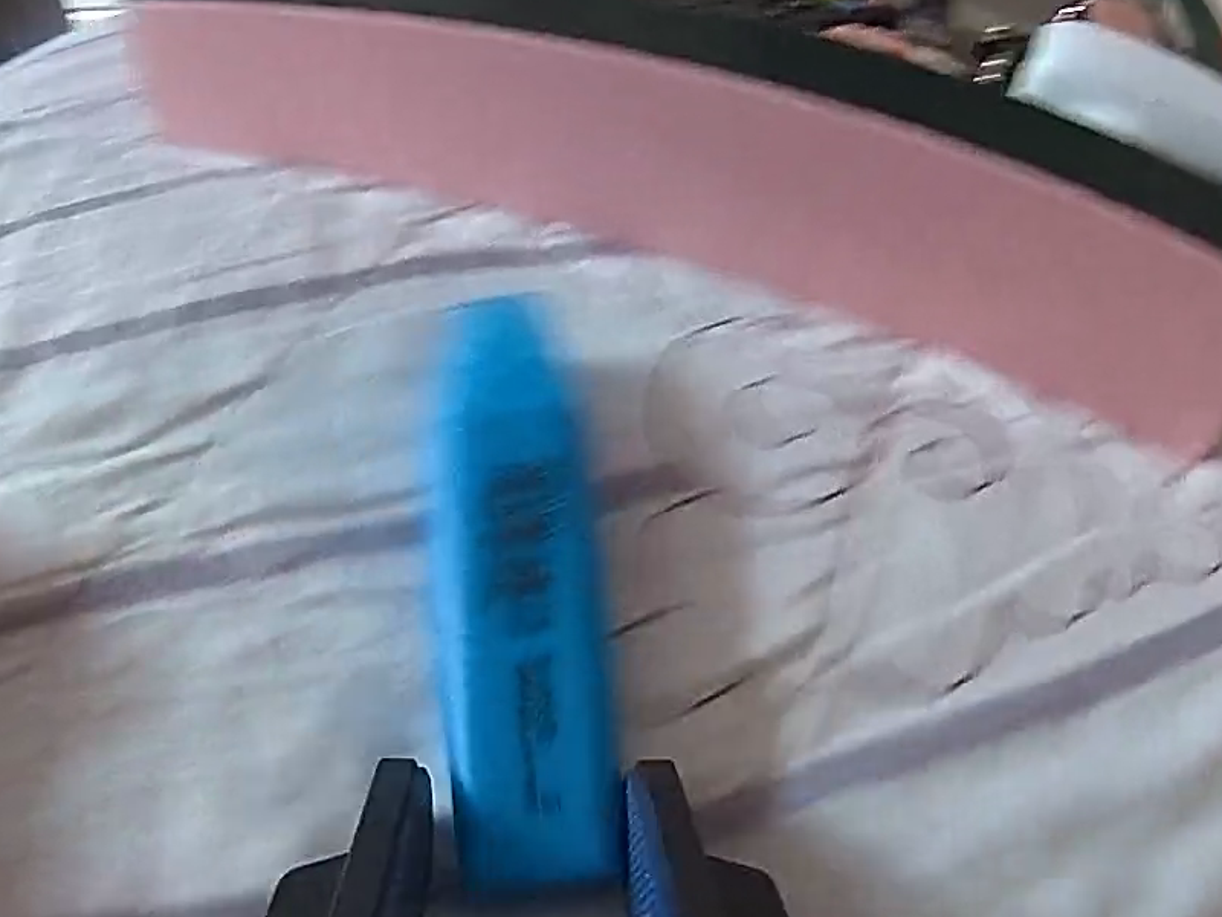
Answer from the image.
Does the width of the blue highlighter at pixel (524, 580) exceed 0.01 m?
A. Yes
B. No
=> A
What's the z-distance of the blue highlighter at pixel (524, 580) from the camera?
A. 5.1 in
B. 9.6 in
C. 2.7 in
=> A
